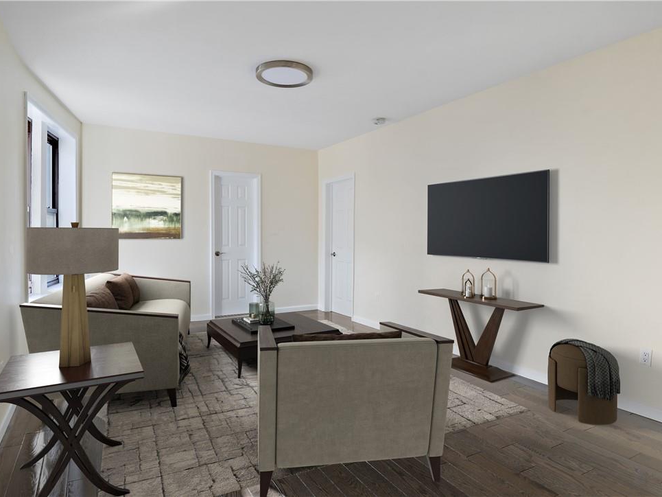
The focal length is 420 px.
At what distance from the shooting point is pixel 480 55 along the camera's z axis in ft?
10.4

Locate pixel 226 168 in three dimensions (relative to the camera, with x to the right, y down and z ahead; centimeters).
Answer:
(-148, -114, 595)

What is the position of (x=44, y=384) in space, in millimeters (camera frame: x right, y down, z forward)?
(-1242, 586, 1796)

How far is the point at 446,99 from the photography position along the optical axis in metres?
4.20

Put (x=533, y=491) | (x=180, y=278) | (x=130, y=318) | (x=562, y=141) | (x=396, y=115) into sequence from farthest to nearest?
(x=180, y=278) > (x=396, y=115) > (x=562, y=141) > (x=130, y=318) > (x=533, y=491)

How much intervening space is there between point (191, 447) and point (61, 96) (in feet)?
11.8

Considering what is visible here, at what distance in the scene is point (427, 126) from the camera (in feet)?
15.0

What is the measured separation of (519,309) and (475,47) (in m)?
1.96

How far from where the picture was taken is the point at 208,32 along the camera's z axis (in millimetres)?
2776

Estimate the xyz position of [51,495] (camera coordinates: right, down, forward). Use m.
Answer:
(-1.32, 1.17, 1.96)

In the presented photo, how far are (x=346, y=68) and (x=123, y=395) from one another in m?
3.04

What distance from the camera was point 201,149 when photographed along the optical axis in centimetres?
576

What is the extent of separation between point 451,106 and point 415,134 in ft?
1.82

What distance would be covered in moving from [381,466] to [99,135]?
4.94m

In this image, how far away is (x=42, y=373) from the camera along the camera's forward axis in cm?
193

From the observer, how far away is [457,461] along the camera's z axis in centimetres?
230

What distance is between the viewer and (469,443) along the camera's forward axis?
2497 millimetres

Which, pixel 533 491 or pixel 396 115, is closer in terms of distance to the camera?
pixel 533 491

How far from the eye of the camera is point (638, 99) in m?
2.92

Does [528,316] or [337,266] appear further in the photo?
[337,266]

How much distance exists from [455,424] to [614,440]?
36.0 inches

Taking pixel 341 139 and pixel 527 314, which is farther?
pixel 341 139

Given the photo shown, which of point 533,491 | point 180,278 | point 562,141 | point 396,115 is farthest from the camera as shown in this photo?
point 180,278
